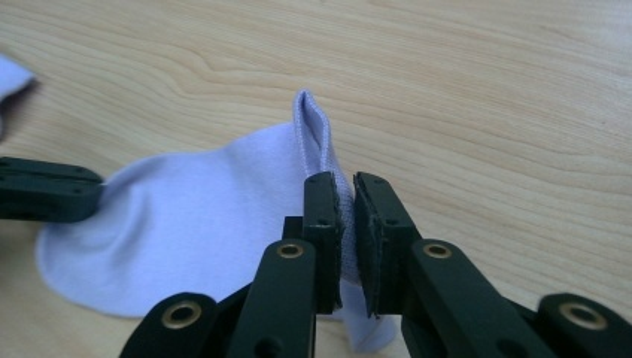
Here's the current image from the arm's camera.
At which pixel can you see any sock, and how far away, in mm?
(201, 224), 155 millimeters
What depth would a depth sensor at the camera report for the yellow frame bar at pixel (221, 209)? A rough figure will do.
I don't see any yellow frame bar in this image.
